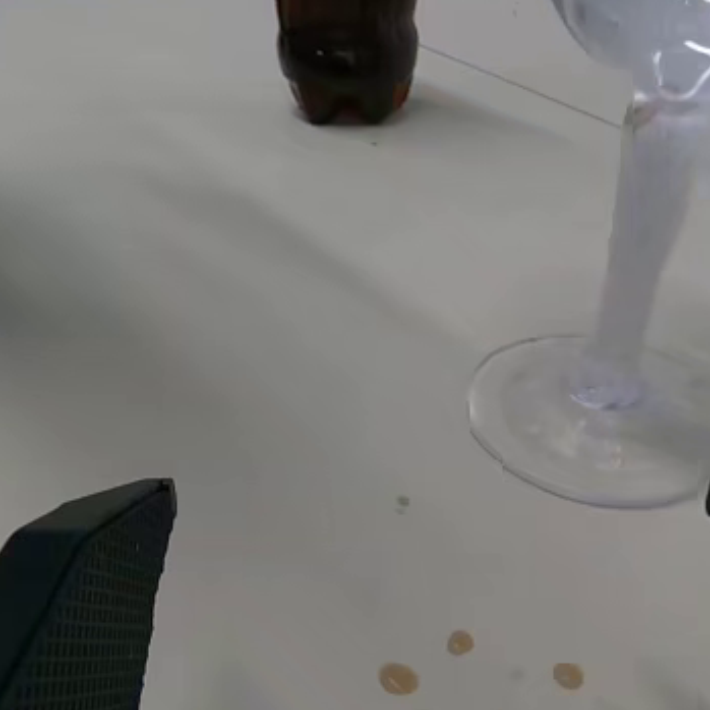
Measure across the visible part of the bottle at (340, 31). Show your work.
Real size ≈ 5.8 cm
Opposite edges: (281, 31), (416, 31)
Size in pixels = 416 - 281 = 135 px
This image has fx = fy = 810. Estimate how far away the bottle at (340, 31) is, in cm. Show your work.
Distance = focal length × real size / size in pixels = 810 × 5.8 / 135 = 34.8 cm
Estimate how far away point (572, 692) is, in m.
0.15
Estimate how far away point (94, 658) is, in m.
0.08
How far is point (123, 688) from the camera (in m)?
0.08
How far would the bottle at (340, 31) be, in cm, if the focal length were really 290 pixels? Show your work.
Distance = focal length × real size / size in pixels = 290 × 5.8 / 135 = 12.5 cm
